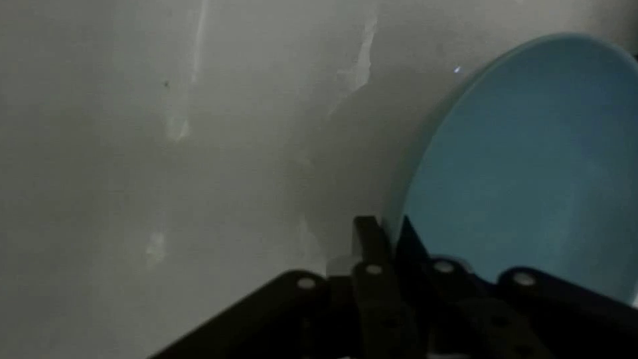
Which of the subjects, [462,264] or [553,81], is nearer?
[462,264]

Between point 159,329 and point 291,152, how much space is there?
0.337 ft

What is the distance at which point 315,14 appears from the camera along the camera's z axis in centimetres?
21.3

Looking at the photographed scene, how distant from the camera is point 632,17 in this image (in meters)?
0.243

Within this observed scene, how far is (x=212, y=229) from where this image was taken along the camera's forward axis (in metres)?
0.220

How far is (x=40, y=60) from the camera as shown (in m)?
0.195

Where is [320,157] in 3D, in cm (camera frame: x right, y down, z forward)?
(0.0, -1.0, 22.4)

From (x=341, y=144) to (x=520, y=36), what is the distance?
0.324 feet

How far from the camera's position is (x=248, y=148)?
0.217 meters

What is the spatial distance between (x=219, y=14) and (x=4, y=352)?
17.7 centimetres

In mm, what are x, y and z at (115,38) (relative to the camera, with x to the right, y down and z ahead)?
(-84, -59, 199)

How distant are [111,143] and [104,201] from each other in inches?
1.01

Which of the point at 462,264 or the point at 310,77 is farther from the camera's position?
the point at 310,77

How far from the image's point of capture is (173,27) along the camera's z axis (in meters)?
0.203

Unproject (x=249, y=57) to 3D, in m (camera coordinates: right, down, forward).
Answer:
(-0.030, -0.053, 0.211)

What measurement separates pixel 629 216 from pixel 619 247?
0.013 metres

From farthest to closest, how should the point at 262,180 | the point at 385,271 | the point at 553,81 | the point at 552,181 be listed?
1. the point at 262,180
2. the point at 552,181
3. the point at 553,81
4. the point at 385,271

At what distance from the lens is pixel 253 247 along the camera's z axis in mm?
225

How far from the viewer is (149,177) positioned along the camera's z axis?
0.211 meters

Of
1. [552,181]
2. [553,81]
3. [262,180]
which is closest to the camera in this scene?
[553,81]

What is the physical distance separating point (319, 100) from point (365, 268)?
11.0cm

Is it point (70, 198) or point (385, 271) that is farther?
point (70, 198)

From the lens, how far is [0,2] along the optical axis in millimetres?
189
